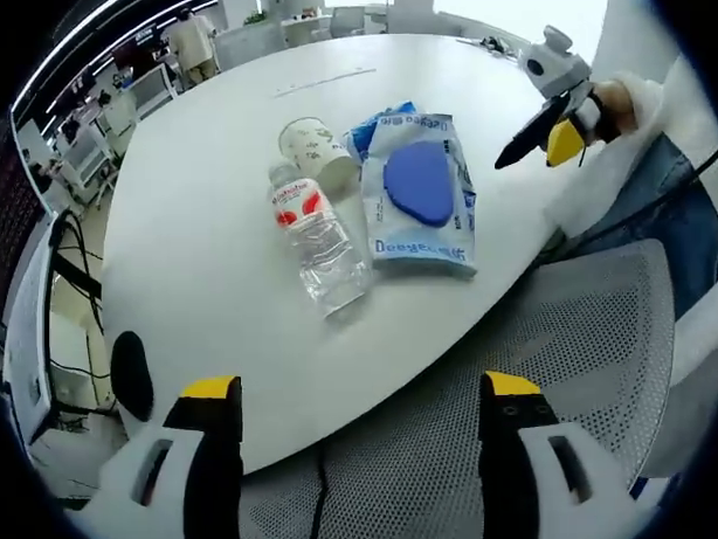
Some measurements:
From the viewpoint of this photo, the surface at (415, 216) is 0.242m away.
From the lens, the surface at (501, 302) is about 0.229m away.
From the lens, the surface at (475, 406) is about 0.157m away.
